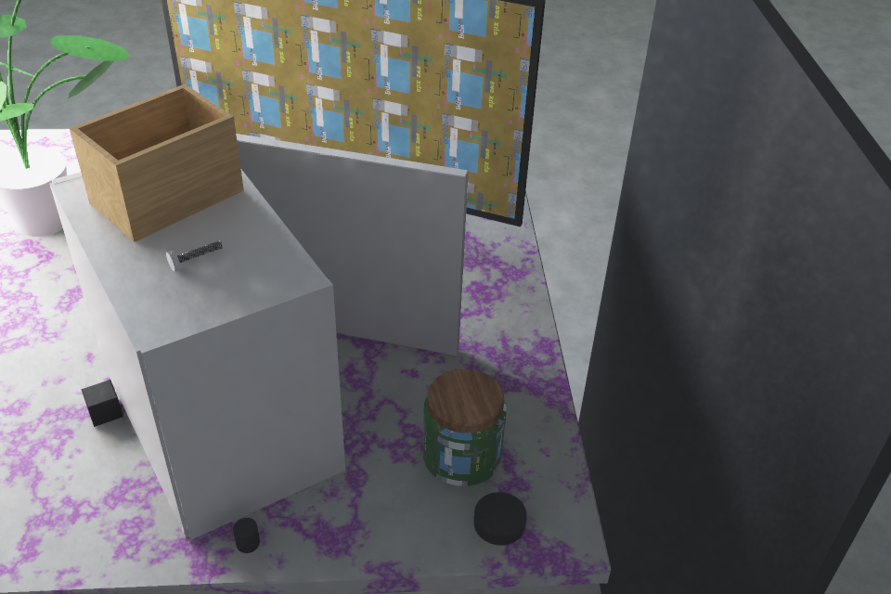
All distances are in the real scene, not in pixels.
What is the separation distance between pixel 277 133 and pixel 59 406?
0.46 m

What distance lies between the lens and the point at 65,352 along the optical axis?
1.16 m

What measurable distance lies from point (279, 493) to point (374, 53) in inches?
21.14

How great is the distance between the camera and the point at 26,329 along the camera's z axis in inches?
46.60

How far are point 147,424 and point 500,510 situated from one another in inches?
14.42

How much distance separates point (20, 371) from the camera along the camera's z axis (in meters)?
1.13

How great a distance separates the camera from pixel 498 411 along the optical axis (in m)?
0.97

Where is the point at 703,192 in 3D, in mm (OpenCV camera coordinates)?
(349, -142, 1276)

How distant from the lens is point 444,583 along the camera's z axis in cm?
94.8

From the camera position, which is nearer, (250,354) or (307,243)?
(250,354)

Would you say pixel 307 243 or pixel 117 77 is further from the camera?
pixel 117 77

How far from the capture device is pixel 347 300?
1148 millimetres

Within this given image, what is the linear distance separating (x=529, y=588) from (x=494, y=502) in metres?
1.04

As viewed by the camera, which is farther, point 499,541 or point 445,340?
point 445,340

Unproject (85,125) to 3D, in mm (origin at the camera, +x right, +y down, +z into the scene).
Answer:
(-337, -161, 883)

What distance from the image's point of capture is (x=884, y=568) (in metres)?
2.00

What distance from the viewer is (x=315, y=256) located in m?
1.11
